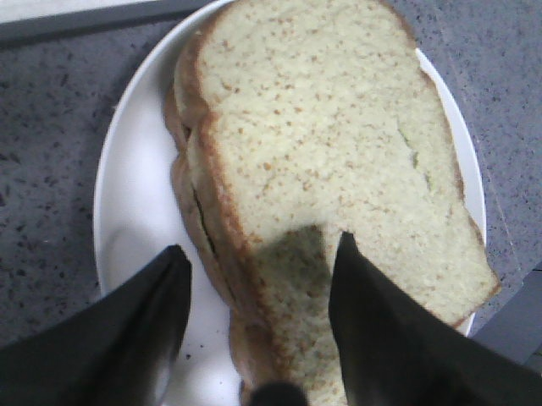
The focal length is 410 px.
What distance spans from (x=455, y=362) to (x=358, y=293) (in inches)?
1.46

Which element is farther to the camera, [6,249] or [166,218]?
[166,218]

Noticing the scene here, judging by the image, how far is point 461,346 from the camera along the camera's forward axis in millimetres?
74

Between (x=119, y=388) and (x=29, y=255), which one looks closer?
(x=119, y=388)

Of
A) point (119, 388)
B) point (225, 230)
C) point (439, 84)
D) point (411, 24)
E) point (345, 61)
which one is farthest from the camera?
point (411, 24)

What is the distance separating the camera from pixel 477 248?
0.174 m

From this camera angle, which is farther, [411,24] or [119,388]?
[411,24]

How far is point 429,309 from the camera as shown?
0.160 metres

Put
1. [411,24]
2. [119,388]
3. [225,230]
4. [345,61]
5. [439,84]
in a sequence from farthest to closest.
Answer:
[411,24] → [439,84] → [345,61] → [225,230] → [119,388]

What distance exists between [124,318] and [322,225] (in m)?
0.075

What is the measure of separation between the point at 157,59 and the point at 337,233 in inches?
3.26

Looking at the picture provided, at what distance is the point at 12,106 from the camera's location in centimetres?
13.1

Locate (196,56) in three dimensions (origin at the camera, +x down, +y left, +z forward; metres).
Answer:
(-0.038, 0.022, 0.123)

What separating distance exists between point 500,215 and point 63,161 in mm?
238

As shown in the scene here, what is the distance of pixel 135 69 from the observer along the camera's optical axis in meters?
0.151

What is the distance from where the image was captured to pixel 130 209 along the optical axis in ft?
0.460

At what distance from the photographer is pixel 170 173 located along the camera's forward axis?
151 millimetres

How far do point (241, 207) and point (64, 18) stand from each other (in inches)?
3.34

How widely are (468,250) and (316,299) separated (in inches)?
3.00

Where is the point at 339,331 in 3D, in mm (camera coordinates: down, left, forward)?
(41, -19, 116)

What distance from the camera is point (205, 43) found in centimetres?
12.4

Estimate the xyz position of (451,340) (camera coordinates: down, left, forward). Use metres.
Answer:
(0.028, -0.033, 0.076)

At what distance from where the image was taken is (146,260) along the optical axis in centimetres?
14.2
